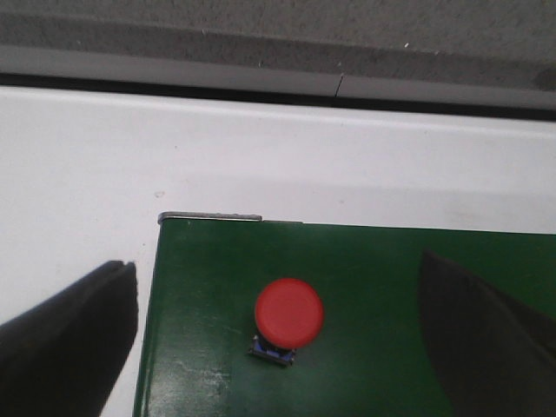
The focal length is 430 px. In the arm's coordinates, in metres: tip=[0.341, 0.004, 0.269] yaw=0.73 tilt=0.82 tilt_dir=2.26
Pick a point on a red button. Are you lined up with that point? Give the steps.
Red button: at (288, 308)
Spot straight below the gripper: (255, 368)
Gap right in the picture ≈ 0.017 m
Gap up in the picture ≈ 0.028 m
Picture right, in the arm's axes = (cos(yaw), sin(yaw)) = (cos(0.73), sin(0.73)) = (0.745, 0.667)
Picture up, in the arm's axes = (-sin(yaw), cos(yaw)) = (-0.667, 0.745)
Move = gap right * picture right + gap up * picture up = 0.017 * (0.745, 0.667) + 0.028 * (-0.667, 0.745) = (-0.006, 0.032) m
Goal = tip + move = (0.341, 0.004) + (-0.006, 0.032) = (0.335, 0.036) m
Distance to move = sqrt((-0.006)^2 + 0.032^2) = 0.033 m
Lined up (within 0.02 m)? 0.033 >= 0.02, so no
